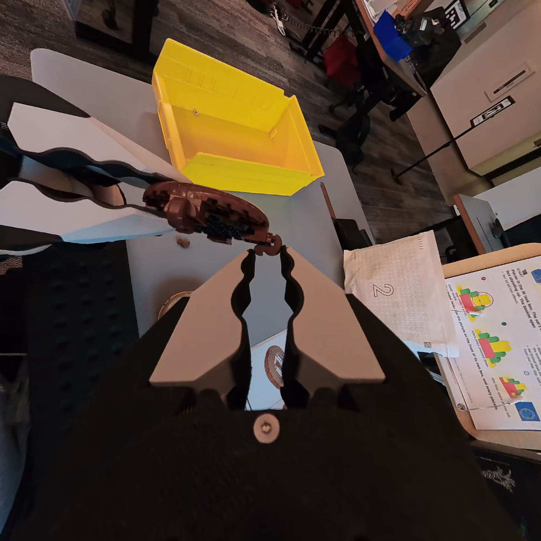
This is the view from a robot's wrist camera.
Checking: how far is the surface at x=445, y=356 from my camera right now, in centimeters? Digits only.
45.7

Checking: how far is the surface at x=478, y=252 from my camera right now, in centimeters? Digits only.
131.0

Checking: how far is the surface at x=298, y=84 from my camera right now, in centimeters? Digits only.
227.5

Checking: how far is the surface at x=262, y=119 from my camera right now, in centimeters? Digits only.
54.8

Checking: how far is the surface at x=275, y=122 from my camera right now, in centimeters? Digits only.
57.0

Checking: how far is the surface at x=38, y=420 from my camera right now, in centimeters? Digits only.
22.1

